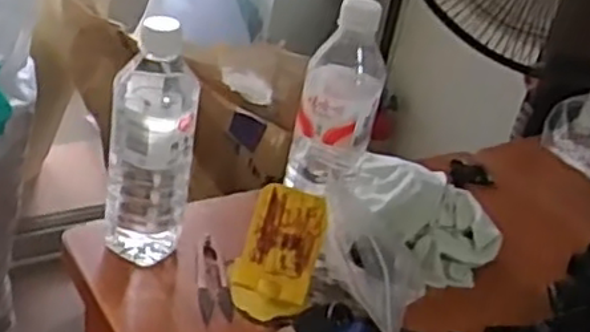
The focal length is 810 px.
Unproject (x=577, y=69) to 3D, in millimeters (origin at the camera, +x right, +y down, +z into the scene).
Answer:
(347, -121, 1070)

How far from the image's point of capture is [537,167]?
40.54 inches

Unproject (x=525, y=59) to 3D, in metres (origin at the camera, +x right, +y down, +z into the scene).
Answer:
(0.285, -0.135, 1.068)

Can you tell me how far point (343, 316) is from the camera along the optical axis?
2.142ft

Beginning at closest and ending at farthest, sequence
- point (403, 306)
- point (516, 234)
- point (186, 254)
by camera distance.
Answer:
point (403, 306)
point (186, 254)
point (516, 234)

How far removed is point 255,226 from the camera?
669mm

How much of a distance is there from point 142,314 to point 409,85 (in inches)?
48.17

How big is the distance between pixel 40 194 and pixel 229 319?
49.84 inches

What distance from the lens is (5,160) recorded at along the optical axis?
117.9cm

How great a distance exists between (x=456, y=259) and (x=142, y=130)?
1.030 feet

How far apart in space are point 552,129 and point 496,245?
0.898 feet

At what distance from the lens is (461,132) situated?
1687mm

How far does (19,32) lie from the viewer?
3.852ft

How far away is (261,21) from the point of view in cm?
186.0

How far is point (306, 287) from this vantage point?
668 millimetres

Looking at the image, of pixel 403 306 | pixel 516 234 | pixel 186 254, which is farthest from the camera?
pixel 516 234

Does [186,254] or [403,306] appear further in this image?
[186,254]

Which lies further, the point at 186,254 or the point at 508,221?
the point at 508,221

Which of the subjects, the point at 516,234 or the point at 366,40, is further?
the point at 516,234

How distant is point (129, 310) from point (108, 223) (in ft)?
0.29

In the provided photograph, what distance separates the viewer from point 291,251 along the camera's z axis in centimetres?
66.4

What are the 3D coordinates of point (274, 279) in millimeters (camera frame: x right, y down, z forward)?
(-18, 93, 668)

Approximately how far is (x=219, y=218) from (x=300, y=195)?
0.13m
